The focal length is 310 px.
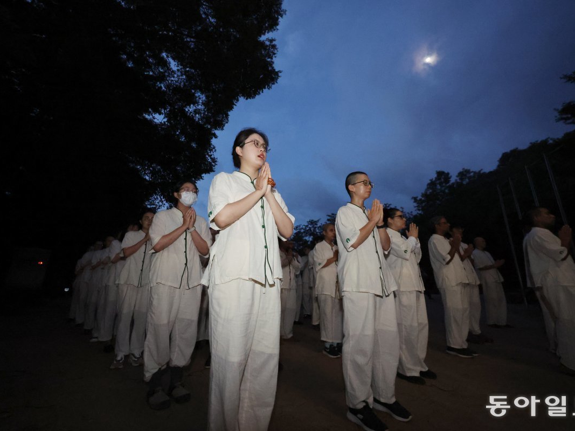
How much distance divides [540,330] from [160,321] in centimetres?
830

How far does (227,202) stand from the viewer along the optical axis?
1.89 m

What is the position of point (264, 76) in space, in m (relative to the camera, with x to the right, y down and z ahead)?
(-0.93, -5.59, 12.37)

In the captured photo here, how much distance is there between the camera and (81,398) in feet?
10.5

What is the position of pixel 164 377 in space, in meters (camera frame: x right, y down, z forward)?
(-1.48, 1.95, 3.70)

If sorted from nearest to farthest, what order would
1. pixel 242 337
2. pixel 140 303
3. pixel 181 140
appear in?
pixel 242 337 → pixel 140 303 → pixel 181 140

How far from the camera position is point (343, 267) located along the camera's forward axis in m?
3.01

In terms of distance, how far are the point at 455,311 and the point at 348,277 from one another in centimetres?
304

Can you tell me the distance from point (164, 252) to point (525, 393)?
431cm

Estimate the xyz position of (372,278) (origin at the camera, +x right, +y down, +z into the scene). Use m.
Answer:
(0.78, 0.58, 2.85)

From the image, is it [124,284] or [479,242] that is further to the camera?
[479,242]

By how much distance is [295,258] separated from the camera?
26.1ft

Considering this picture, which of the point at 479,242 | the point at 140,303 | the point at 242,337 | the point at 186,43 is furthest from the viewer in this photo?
the point at 186,43

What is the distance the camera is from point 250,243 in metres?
1.89

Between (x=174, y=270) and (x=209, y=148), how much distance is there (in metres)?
11.5

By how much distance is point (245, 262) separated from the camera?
1805mm

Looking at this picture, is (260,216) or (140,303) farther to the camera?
(140,303)

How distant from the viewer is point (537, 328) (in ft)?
24.0

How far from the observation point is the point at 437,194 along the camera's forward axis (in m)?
48.3

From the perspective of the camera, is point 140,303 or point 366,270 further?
point 140,303

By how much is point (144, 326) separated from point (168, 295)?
4.64ft

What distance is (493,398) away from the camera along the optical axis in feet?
10.5

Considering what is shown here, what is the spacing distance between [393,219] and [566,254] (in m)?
2.19
